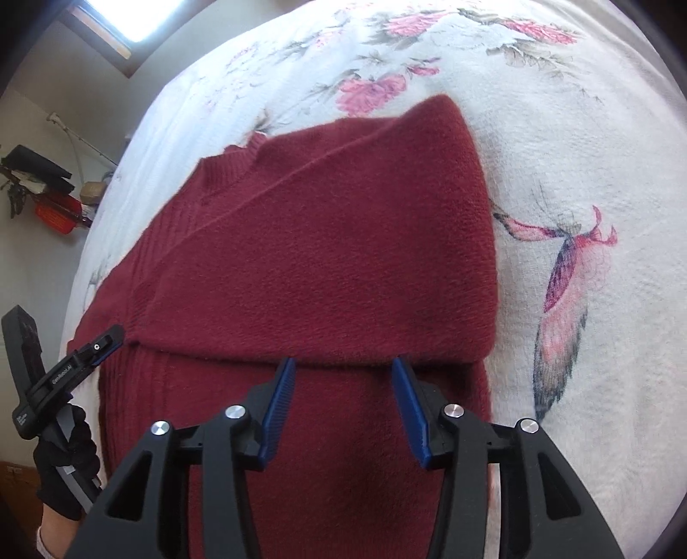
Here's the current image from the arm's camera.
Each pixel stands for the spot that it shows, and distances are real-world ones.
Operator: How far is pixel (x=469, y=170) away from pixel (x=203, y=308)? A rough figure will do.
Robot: Looks like 212 mm.
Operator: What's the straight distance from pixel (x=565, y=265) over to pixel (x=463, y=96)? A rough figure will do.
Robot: Roughly 163 mm in a straight line.
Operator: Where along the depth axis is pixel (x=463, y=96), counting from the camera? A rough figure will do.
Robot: It's roughly 159 mm from the lens.
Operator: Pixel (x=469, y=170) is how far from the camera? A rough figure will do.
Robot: Somewhere near 127 mm.
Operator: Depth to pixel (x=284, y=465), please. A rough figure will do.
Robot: It's 126 mm away.
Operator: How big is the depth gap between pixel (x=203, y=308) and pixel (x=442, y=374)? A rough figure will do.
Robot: It's 74 mm farther away.
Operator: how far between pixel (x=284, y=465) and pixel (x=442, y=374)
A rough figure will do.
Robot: 102 mm
